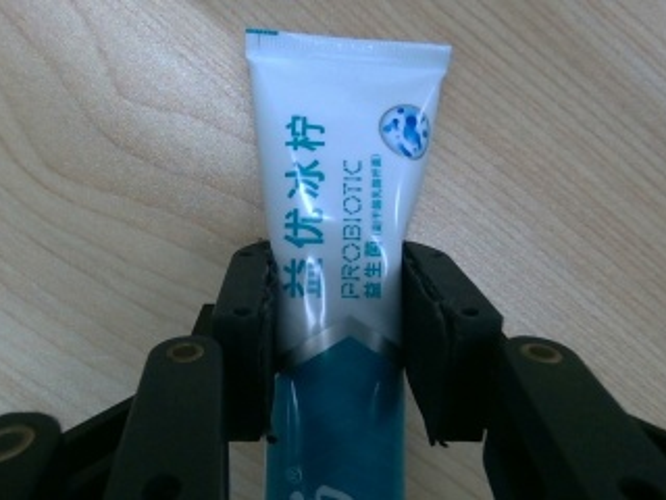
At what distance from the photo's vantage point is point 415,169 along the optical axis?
8.7 cm

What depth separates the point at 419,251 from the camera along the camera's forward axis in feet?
0.299

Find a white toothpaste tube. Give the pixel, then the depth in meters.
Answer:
[342,198], 0.083 meters

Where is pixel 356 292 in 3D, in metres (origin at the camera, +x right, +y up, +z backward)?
(0.004, -0.008, -0.083)

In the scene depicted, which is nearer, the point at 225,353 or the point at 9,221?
the point at 225,353

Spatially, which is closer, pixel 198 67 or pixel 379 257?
pixel 379 257

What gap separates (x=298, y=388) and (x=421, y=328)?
24mm

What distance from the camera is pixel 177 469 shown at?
46mm

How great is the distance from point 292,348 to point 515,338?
0.120 feet

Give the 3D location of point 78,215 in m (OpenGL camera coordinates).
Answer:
(-0.062, 0.008, -0.105)

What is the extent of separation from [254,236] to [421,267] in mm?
44

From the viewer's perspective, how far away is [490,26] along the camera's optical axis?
0.115 m

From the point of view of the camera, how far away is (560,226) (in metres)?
0.120

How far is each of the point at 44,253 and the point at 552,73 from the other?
13.3 centimetres

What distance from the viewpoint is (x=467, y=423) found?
7.4cm

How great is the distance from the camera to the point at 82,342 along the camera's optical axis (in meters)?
0.106

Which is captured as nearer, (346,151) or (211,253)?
(346,151)

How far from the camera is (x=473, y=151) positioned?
11.6 centimetres
